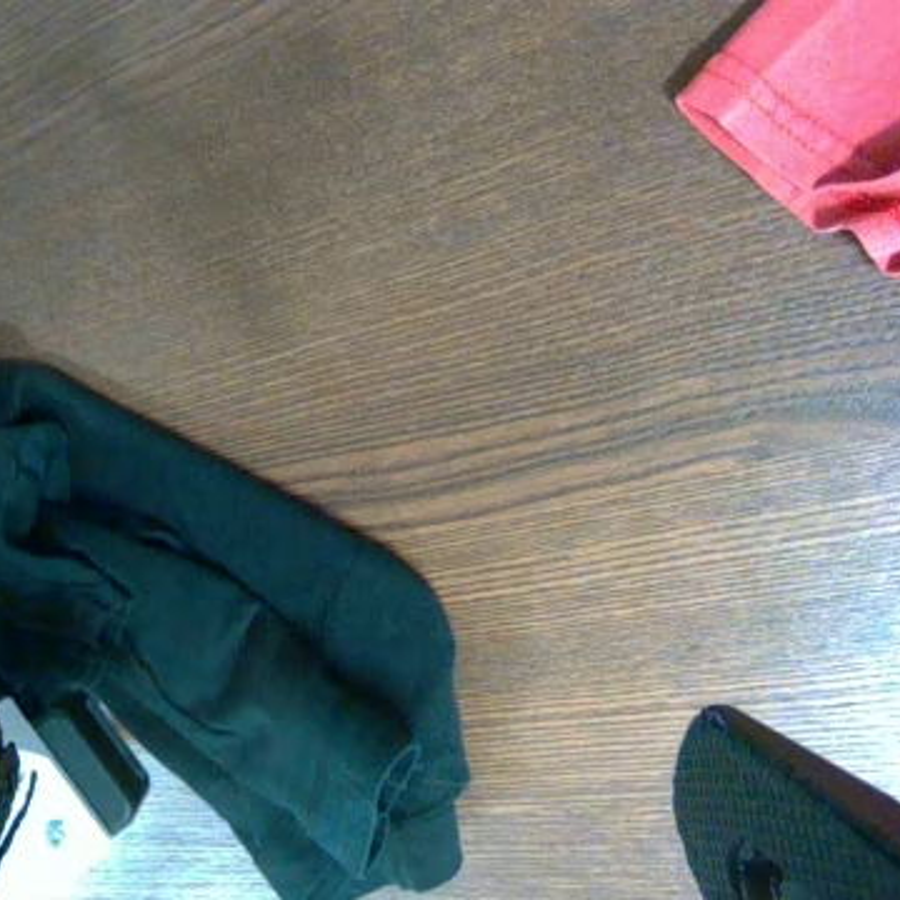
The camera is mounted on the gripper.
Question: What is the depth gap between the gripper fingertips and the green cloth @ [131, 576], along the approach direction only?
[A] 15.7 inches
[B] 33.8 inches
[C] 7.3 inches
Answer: C

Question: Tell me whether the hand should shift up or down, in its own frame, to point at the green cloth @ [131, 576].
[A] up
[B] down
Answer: B

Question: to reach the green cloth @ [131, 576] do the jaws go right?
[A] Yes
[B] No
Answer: B

